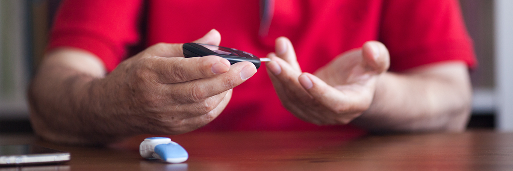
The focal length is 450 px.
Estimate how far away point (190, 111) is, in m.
0.597
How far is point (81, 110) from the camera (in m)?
0.736
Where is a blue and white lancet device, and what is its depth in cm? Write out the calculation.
Location: (162, 150)
Opposite edges: (139, 145), (188, 155)
Size in the image = √((188 − 139)² + (155 − 145)²) = 50 px
Actual size ≈ 5.8 cm
Distance from the camera = focal length × actual size / size in the image = 450 × 5.8 / 50 = 52.2 cm
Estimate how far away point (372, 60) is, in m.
0.714
